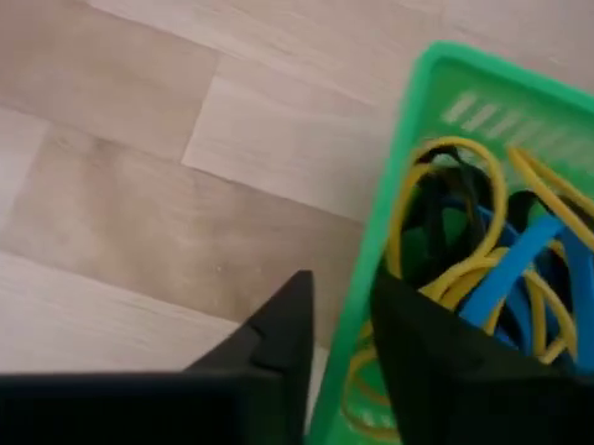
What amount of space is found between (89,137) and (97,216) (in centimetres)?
2.9

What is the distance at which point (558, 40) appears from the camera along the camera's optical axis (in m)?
0.170

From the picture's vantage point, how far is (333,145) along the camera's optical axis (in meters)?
0.154

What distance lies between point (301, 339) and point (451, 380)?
0.97 inches

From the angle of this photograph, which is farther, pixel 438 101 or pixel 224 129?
pixel 224 129

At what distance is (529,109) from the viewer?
10.8 cm

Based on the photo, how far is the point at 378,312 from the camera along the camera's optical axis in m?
0.097

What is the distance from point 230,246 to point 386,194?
0.069 metres

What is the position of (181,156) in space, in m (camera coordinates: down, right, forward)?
(-0.024, -0.042, 0.148)

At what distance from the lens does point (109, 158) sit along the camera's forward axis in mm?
145

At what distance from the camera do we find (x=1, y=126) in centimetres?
14.4

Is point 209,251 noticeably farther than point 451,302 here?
Yes

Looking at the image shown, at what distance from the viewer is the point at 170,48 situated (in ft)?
0.503

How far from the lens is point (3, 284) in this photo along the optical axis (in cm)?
13.6

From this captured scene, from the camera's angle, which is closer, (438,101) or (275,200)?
(438,101)

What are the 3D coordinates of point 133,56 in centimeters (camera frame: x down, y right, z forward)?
(-6.2, -6.1, 15.2)

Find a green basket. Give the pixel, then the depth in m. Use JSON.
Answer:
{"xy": [496, 113], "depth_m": 0.114}

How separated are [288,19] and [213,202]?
8.0 centimetres
